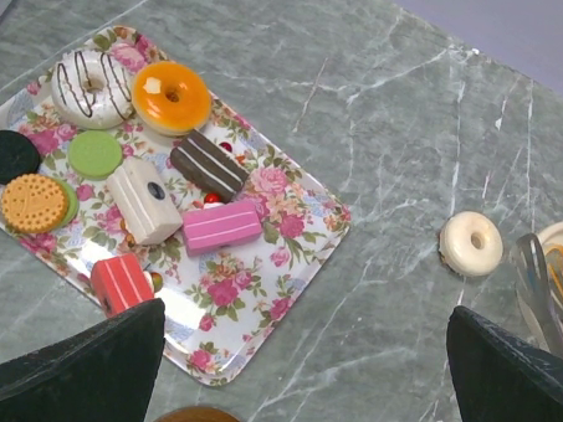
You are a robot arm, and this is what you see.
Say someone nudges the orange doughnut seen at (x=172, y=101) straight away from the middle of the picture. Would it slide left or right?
Left

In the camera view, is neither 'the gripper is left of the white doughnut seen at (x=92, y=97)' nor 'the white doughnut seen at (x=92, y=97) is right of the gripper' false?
No

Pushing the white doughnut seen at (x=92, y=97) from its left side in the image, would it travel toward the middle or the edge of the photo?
The middle

